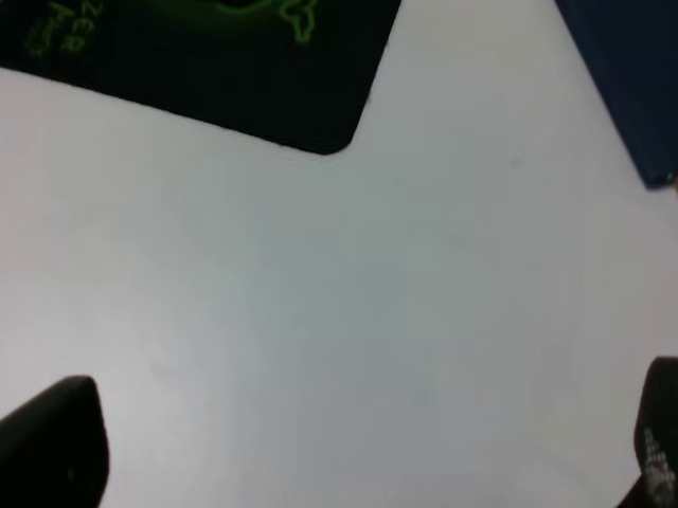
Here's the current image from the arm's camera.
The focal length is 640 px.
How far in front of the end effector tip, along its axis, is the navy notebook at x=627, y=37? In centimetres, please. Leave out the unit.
30.3
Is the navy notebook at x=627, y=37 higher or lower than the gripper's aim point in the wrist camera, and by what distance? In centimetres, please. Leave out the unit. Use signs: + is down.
-4.5
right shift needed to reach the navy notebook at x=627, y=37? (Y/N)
Y.
